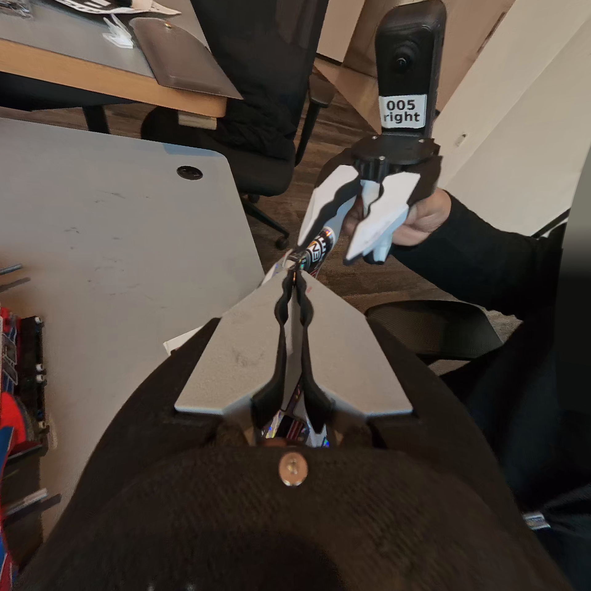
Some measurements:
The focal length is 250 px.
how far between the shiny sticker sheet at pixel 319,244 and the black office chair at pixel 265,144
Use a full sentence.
Going straight from the shiny sticker sheet at pixel 319,244 to the black office chair at pixel 265,144 covers 87.2 cm.

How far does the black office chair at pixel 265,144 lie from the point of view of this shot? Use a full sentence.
The range from the camera to the black office chair at pixel 265,144 is 87.5 cm.

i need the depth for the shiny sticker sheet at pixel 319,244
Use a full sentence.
The picture puts the shiny sticker sheet at pixel 319,244 at a depth of 17.1 cm.

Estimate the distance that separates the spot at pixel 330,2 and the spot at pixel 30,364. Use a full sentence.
The vector from the spot at pixel 330,2 to the spot at pixel 30,364 has a length of 632.8 cm.

